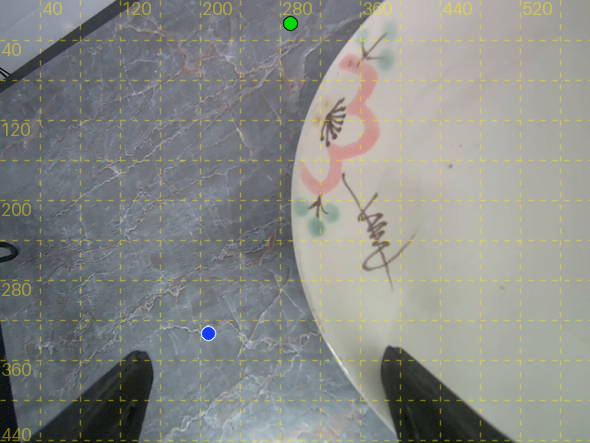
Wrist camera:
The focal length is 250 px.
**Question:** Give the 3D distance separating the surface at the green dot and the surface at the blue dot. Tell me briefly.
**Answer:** That's roughly 17.3 cm.

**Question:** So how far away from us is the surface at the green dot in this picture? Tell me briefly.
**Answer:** Around 14.0 cm.

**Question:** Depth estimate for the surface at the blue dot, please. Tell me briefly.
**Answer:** Roughly 14.0 cm from the viewpoint.

